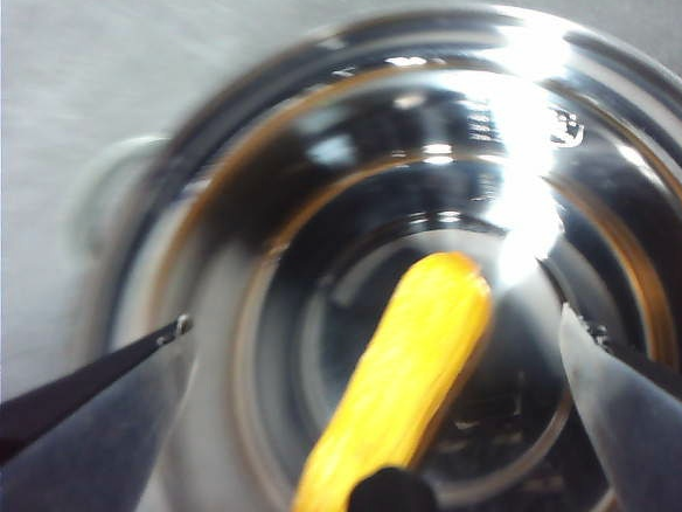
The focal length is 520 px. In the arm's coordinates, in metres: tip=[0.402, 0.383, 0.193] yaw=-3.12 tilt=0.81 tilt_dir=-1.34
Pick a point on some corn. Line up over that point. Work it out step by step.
Corn: pixel (397, 385)
Spot straight below the gripper: (422, 376)
Gap right in the picture ≈ -0.009 m
Gap up in the picture ≈ -0.003 m
Picture right, in the arm's axes = (cos(yaw), sin(yaw)) = (cos(-3.12), sin(-3.12)) = (-1.000, -0.022)
Picture up, in the arm's axes = (-sin(yaw), cos(yaw)) = (0.022, -1.000)
Move = gap right × picture right + gap up × picture up = -0.009 × (-1.000, -0.022) + (-0.003) × (0.022, -1.000) = (0.009, 0.003) m
Target = tip + move = (0.402, 0.383) + (0.009, 0.003) = (0.411, 0.386) m
Length of the move = √(0.009² + 0.003²) = 0.009 m
Lined up to begin with (within 0.02 m)? 0.009 < 0.02, so yes
